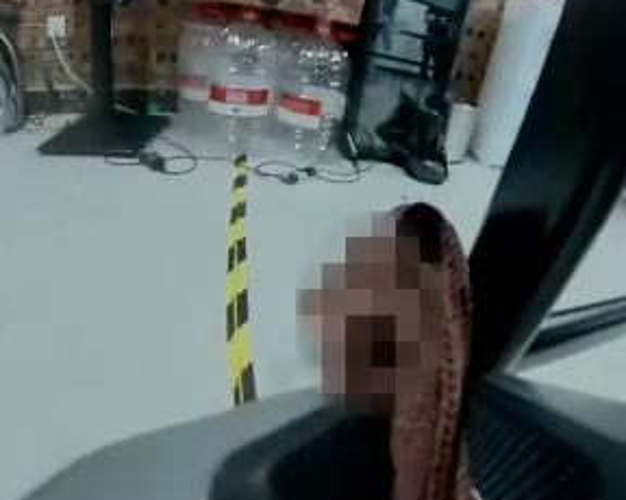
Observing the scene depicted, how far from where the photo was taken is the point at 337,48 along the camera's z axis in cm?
99.4

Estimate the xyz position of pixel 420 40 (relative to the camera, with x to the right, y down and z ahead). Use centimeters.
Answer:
(33.5, -73.2, 97.0)

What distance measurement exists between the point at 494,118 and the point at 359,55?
2.401ft

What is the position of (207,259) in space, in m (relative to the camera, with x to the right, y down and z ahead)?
(-0.226, 0.022, 0.730)

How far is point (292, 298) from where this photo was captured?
66.5 centimetres

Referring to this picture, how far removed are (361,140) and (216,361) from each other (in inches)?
36.64

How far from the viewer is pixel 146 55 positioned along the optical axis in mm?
1271

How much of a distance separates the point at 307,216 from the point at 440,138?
590 mm

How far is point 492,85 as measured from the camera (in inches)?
50.34

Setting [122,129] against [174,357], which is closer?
[174,357]

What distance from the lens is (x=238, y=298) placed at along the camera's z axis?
0.653 metres

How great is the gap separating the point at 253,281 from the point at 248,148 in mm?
632

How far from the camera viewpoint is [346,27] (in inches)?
37.71

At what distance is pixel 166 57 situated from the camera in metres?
1.284

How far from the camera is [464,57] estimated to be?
135.1cm

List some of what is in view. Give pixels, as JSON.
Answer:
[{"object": "reddish cloth", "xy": [440, 394]}]

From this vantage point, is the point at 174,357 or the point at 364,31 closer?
the point at 174,357

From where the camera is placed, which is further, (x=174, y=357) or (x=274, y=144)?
(x=274, y=144)
